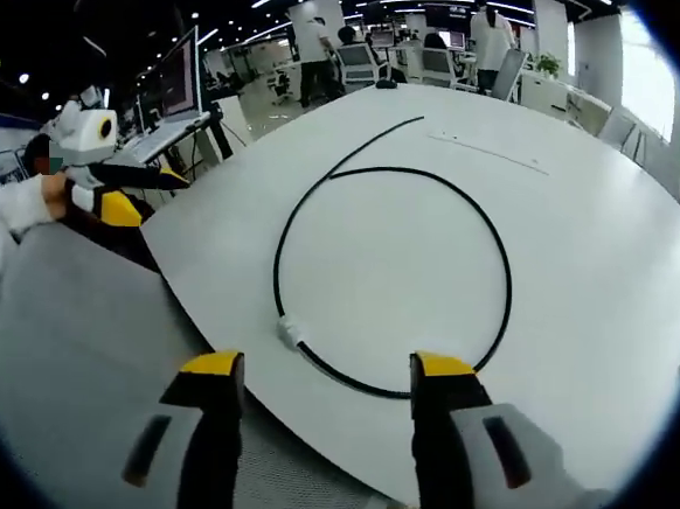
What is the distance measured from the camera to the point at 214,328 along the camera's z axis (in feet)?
0.84

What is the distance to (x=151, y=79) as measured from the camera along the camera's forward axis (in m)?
2.64

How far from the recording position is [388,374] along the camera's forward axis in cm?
19.9

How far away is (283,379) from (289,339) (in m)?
0.04

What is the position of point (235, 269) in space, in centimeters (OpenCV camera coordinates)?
(-14.2, 2.1, 31.4)

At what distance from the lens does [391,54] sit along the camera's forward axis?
2595 millimetres

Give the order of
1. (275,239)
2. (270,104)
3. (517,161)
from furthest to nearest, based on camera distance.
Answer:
1. (270,104)
2. (517,161)
3. (275,239)

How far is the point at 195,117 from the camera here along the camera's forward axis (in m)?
0.45

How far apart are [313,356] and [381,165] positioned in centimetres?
35.2

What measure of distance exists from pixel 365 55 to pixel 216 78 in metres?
4.09

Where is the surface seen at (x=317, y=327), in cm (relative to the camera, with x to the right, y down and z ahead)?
(-2.3, 7.4, 24.2)

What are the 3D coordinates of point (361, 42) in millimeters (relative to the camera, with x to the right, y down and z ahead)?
(263, -2277, 1912)

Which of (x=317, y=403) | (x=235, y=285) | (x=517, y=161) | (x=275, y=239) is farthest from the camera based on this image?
(x=517, y=161)

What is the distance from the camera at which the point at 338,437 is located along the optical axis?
167 millimetres

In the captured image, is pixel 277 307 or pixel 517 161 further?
pixel 517 161

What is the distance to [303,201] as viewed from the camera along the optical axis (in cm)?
38.5

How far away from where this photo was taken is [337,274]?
0.926 feet

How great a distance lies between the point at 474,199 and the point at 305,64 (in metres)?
3.67

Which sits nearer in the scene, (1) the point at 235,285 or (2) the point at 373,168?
(1) the point at 235,285

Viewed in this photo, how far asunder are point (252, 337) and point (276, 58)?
19.087ft

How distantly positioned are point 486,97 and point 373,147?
2.370 feet

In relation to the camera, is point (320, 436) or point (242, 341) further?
point (242, 341)

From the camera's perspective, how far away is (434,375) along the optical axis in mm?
84
